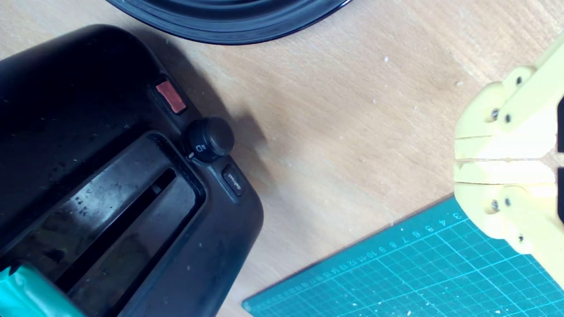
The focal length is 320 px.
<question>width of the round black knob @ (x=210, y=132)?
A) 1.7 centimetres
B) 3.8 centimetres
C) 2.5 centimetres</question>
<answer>B) 3.8 centimetres</answer>
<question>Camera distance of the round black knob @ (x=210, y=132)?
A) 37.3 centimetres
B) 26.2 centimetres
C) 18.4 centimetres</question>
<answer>B) 26.2 centimetres</answer>
